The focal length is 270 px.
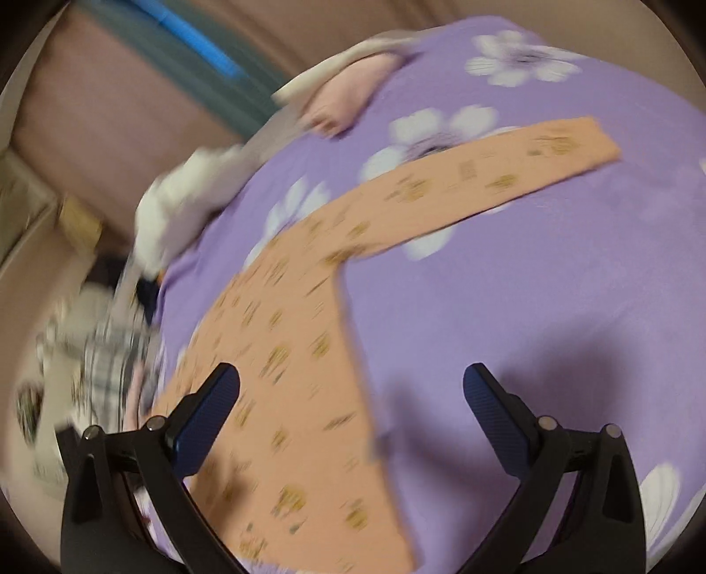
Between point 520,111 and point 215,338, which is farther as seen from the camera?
point 215,338

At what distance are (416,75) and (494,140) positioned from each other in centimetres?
27.5

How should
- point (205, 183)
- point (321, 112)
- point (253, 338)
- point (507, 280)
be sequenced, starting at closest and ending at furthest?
point (507, 280) < point (253, 338) < point (321, 112) < point (205, 183)

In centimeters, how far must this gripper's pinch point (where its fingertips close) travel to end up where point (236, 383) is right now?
5.8

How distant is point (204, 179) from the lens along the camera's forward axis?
488 mm

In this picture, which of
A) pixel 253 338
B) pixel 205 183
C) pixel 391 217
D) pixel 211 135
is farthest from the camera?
pixel 211 135

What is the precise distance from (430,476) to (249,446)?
8.20 inches

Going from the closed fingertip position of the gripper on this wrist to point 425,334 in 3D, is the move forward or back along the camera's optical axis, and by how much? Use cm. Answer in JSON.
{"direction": "forward", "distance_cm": 6.8}

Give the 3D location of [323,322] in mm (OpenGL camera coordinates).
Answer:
(-31, -34, -272)

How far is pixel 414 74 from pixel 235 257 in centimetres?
53.0

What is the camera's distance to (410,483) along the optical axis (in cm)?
14.3

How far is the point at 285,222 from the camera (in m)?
0.473

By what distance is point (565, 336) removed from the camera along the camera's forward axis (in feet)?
0.421

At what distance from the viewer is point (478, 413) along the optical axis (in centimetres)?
9.4

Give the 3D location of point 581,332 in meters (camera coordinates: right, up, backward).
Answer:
(0.140, -0.027, -0.121)

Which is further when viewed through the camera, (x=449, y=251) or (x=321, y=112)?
(x=321, y=112)

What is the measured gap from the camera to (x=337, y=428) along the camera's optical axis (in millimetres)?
199

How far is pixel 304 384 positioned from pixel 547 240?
0.247 m

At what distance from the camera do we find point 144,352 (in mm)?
856

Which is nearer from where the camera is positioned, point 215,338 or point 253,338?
point 253,338

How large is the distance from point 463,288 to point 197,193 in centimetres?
56.8

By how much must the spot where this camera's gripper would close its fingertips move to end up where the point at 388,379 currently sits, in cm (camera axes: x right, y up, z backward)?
(2.5, -3.2, -6.8)

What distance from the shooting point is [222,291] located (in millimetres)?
512

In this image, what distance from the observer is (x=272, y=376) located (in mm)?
286

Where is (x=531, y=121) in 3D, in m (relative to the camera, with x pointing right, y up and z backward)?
(0.205, 0.193, -0.218)

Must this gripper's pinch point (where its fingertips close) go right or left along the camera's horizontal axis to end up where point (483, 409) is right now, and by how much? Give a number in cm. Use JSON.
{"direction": "right", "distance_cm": 4.9}

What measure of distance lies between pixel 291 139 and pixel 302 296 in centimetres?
51.9
